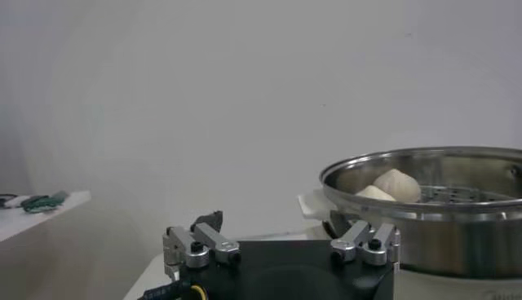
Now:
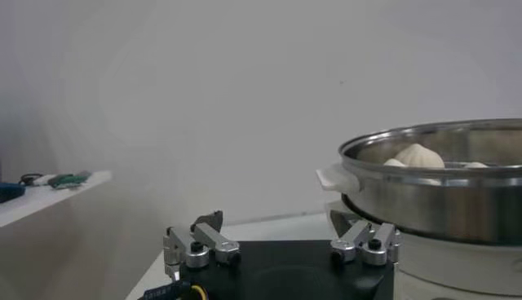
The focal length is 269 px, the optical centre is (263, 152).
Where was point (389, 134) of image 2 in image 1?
[368, 158]
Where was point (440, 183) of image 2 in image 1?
[415, 216]
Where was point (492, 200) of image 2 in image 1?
[463, 235]
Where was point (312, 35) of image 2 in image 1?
[296, 59]
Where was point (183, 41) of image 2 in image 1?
[168, 61]
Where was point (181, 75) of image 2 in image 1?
[165, 94]
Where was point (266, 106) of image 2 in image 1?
[250, 126]
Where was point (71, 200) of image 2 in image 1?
[46, 225]
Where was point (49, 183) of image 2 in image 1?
[22, 205]
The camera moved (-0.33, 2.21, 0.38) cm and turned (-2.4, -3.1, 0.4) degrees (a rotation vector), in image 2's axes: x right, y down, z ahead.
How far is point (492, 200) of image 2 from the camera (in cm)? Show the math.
Match in image 1: (463, 235)
Lens distortion: small
With the camera's turn undone = (463, 235) rotated by (2.4, 3.1, -0.4) degrees = (484, 225)
Parallax in y = 225 - 200 = 25 px
Pixels from centre = 225 - 152 = 73 px
Depth = (focal length * move down - pixels from centre * move ahead) / parallax = (269 * 2.21 - 73 * 0.38) / 25 = (594.49 - 27.74) / 25 = 566.75 / 25 = 22.7 cm
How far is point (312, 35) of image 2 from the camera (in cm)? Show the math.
Match in image 1: (296, 59)
Lens distortion: small
With the camera's turn undone = (296, 59) rotated by (2.4, 3.1, -0.4) degrees = (311, 45)
Parallax in y = 45 - 35 = 10 px
Pixels from centre = 45 - 152 = -107 px
Depth = (focal length * move down - pixels from centre * move ahead) / parallax = (269 * 2.21 - (-107) * 0.38) / 10 = (594.49 - (-40.66)) / 10 = 635.15 / 10 = 63.5 cm
